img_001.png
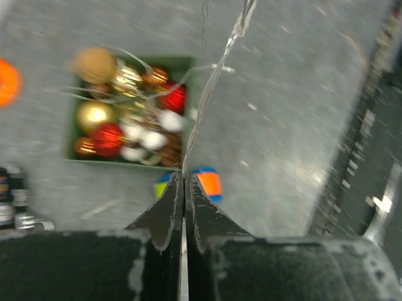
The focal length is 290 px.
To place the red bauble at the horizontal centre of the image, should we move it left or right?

Right

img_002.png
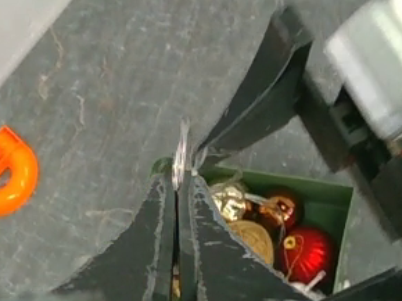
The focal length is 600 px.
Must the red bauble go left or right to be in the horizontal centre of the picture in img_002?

Left

